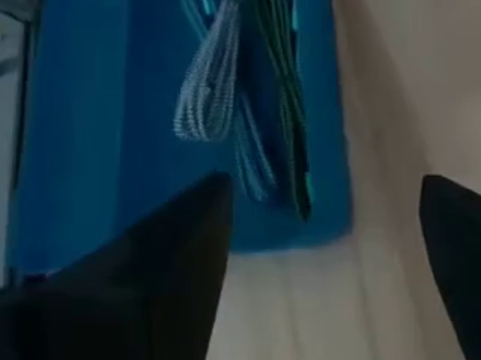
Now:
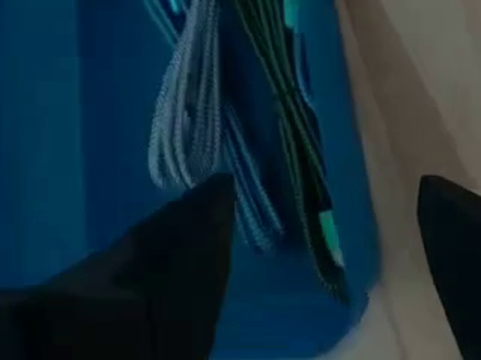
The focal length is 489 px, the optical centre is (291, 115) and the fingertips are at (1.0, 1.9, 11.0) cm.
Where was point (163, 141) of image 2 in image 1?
[187, 104]
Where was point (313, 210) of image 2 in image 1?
[301, 171]
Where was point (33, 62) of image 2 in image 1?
[91, 53]
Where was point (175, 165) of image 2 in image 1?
[195, 123]
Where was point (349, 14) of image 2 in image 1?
[345, 25]
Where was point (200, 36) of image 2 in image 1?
[224, 31]
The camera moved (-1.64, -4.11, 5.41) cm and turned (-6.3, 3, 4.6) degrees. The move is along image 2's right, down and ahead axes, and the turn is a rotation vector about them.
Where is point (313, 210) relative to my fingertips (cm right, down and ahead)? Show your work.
In image 1: (301, 171)
Lens distortion: small
Without the rotation = (301, 171) rotated by (6.3, -3, -4.6) degrees = (278, 117)
Disparity in y = 117 - 210 = -93 px
Pixels from centre = 117 - 115 = 2 px
Depth = (focal length * move down - pixels from centre * move ahead) / disparity = (489 * (-4.11) - 2 * 5.41) / (-93) = (-2009.79 - 10.82) / (-93) = -2020.61 / (-93) = 21.7 cm
Right of the camera = (x - centre x) * depth / focal length = (313 - 291) * 21.7 / 489 = 1.0 cm
Down from the camera = (y - centre y) * depth / focal length = (210 - 115) * 21.7 / 489 = 4.2 cm
From the fingertips = (right, down, depth) - fingertips = (1.0, 4.2, 21.7) - (1.0, 1.9, 11.0) = (0.0, 2.3, 10.7) cm
Between the fingers? no
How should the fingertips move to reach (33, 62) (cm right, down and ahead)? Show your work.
In image 1: (91, 53)
Lens distortion: small
Without the rotation = (91, 53) rotated by (6.3, -3, -4.6) degrees = (50, 13)
Disparity in y = 13 - 62 = -49 px
Pixels from centre = 13 - 115 = -102 px
Depth = (focal length * move down - pixels from centre * move ahead) / disparity = (489 * (-4.11) - (-102) * 5.41) / (-49) = (-2009.79 - (-551.82)) / (-49) = -1457.97 / (-49) = 29.8 cm
Right of the camera ≈ -15.9 cm
Down from the camera ≈ -3.3 cm
From the fingertips = (right, down, depth) - fingertips = (-15.9, -3.3, 29.8) - (1.0, 1.9, 11.0) = (-16.9, -5.2, 18.8) cm
Between the fingers? no
